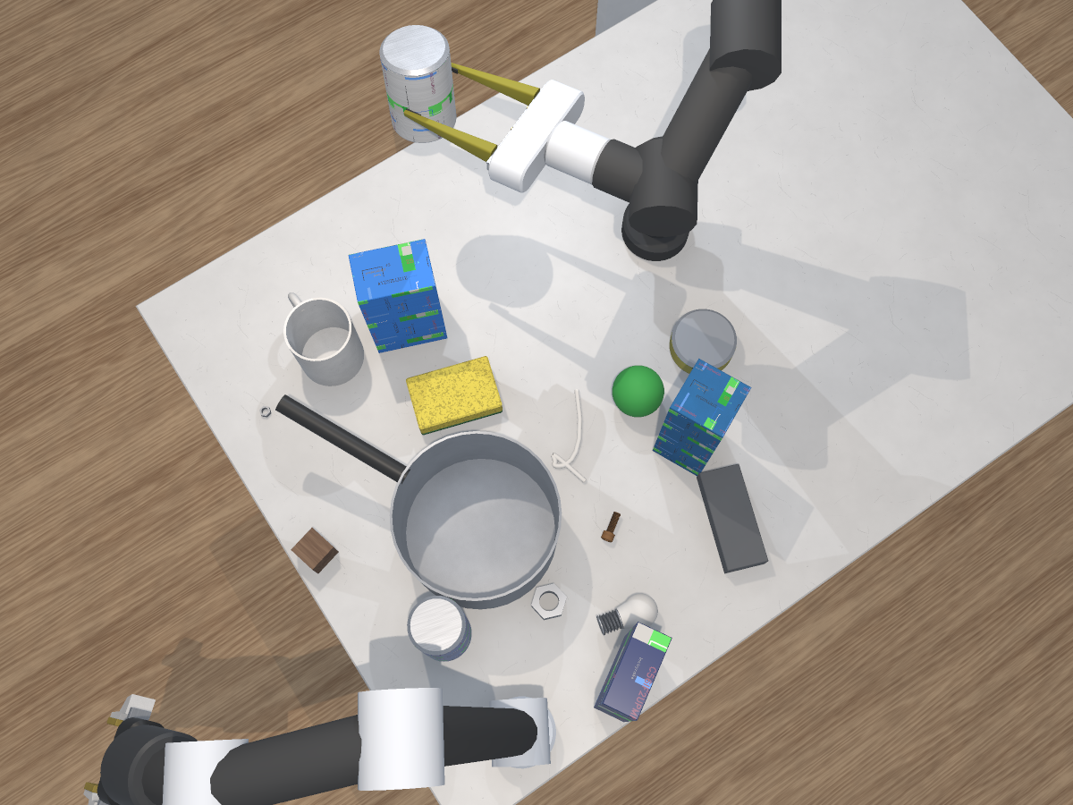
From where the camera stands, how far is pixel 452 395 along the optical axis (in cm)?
137.3

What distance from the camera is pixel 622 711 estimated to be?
1.107 metres

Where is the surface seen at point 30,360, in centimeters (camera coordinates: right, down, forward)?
(-103.7, -8.5, 219.4)

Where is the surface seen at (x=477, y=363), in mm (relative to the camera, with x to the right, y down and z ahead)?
(-76, -50, 1385)

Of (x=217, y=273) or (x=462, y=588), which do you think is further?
(x=217, y=273)

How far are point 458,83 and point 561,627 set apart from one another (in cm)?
146.9

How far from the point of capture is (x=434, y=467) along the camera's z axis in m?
1.340

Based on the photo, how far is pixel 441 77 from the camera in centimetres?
113.6

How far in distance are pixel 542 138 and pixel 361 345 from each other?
425 mm

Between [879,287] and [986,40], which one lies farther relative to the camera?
[986,40]

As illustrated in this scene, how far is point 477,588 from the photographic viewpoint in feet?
4.354

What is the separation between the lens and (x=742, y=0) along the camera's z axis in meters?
1.031

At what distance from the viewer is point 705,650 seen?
4.294 ft

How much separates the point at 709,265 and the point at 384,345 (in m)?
0.453

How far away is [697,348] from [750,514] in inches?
8.85

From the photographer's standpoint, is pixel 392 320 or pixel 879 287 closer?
pixel 392 320

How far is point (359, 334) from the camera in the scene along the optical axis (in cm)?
143.1
